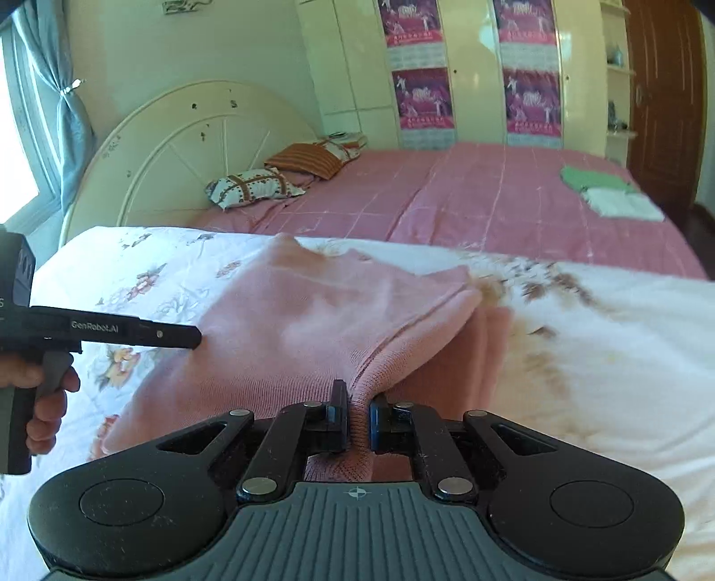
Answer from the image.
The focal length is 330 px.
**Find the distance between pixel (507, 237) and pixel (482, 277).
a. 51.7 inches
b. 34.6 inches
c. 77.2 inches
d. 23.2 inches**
d

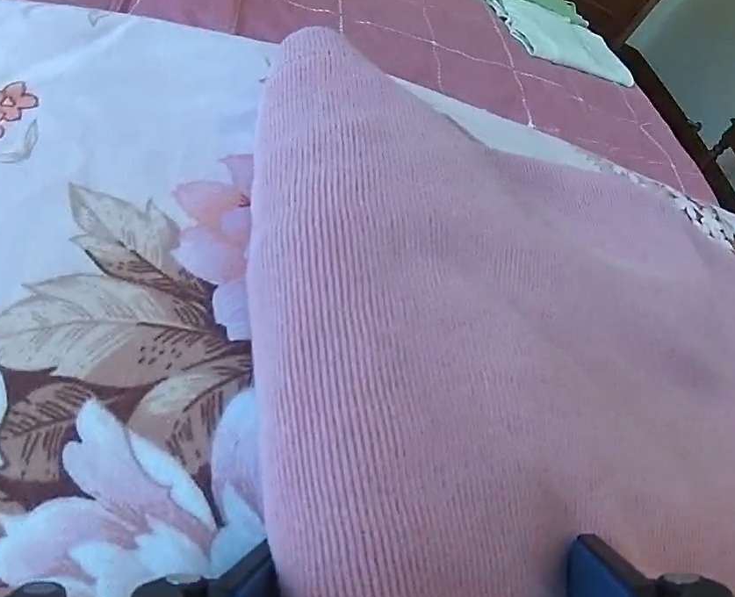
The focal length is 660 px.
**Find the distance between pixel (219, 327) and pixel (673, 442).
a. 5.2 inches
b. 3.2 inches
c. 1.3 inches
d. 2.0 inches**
a

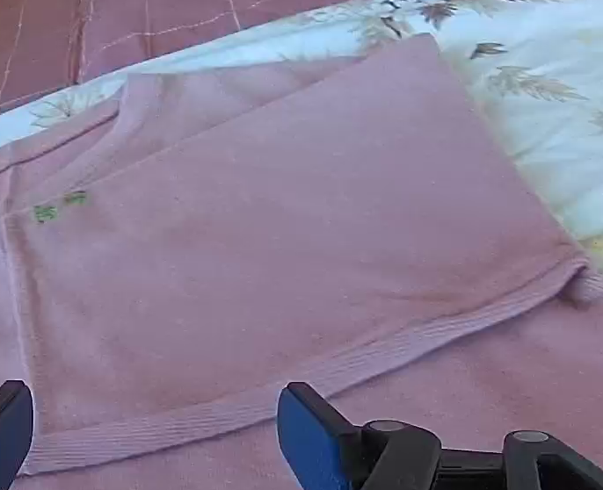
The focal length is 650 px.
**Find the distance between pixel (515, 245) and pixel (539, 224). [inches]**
0.6 inches

